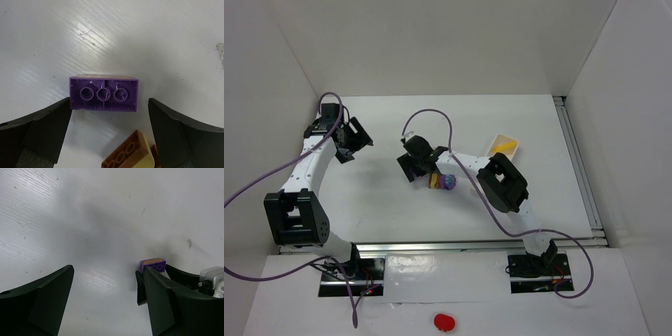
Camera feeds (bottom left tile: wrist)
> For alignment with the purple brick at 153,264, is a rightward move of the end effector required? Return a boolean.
true
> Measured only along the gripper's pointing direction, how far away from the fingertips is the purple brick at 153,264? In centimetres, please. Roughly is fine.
about 11 cm
